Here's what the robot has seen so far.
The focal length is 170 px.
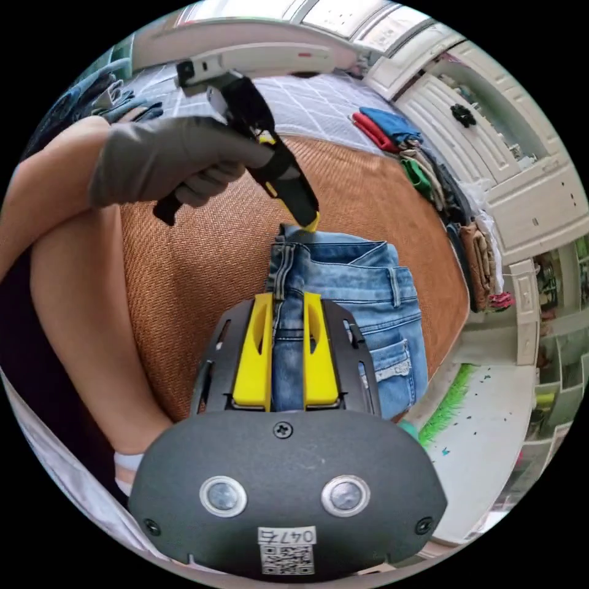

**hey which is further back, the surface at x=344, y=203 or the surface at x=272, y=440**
the surface at x=344, y=203

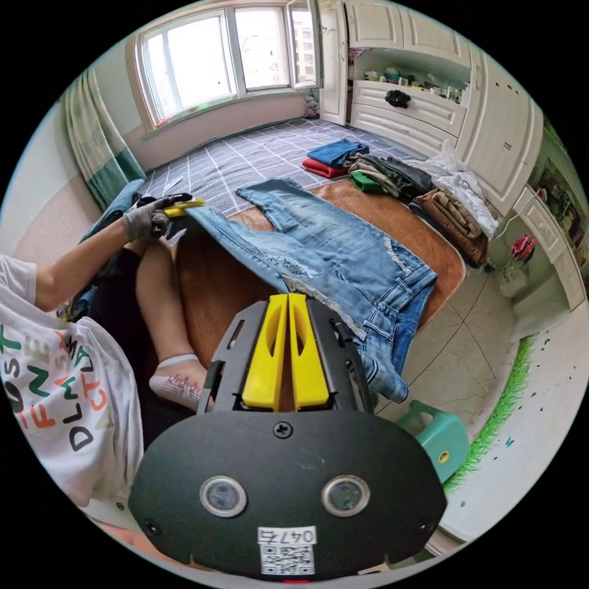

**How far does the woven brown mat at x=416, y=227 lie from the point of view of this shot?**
48.8 centimetres

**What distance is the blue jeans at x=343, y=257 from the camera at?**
42.0 centimetres

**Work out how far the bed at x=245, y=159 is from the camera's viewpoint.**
79.5 centimetres

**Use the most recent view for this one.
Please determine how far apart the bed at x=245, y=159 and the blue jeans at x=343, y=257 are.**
90.8 centimetres

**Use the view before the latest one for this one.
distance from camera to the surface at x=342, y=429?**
4.4 centimetres

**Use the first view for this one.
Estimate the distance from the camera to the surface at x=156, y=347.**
14.0 centimetres

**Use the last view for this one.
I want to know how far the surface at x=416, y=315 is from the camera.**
34.2 centimetres

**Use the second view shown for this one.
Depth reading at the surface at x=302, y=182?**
62.8 centimetres

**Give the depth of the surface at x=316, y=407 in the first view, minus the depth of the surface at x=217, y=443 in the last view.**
2.1 centimetres

